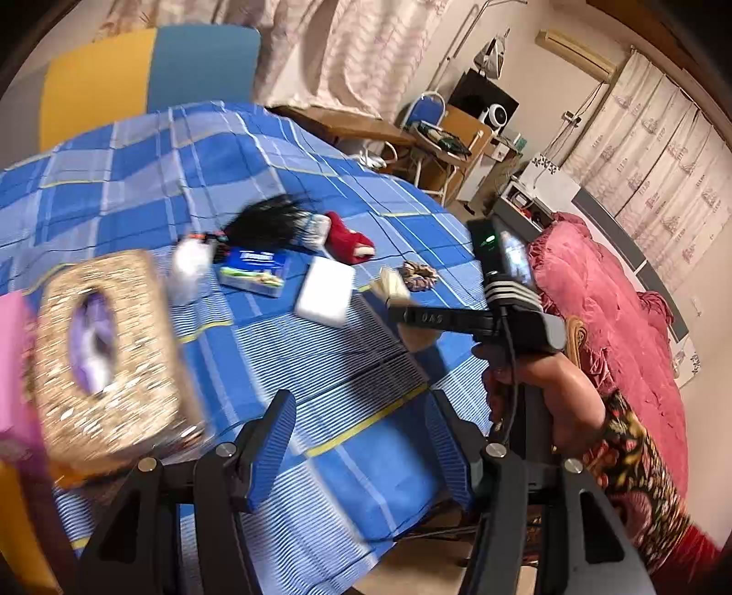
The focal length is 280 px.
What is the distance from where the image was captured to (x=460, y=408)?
31.5 centimetres

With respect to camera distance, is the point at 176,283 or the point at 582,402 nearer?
the point at 582,402

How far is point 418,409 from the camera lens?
0.294m

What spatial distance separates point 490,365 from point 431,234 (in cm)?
40.5

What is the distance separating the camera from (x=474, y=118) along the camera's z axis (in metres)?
1.601

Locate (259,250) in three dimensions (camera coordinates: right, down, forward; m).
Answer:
(-0.126, -0.086, 0.331)

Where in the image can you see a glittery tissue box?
[105, 348]

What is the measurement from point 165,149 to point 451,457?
0.693 meters

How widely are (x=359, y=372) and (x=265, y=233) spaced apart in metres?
0.204

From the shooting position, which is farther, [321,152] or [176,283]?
[321,152]

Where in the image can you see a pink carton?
(14,366)

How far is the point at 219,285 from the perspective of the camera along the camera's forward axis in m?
0.307

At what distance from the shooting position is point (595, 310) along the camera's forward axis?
2.575 ft

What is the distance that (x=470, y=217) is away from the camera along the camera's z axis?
2.200 metres

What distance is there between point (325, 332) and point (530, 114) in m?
3.035

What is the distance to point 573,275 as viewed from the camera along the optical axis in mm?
816

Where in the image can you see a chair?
(147, 69)

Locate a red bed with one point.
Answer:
[604, 311]

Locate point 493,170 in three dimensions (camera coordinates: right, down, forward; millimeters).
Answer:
(1303, -1451, 2235)

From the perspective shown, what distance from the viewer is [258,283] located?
1.002 feet

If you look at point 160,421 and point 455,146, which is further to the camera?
point 455,146
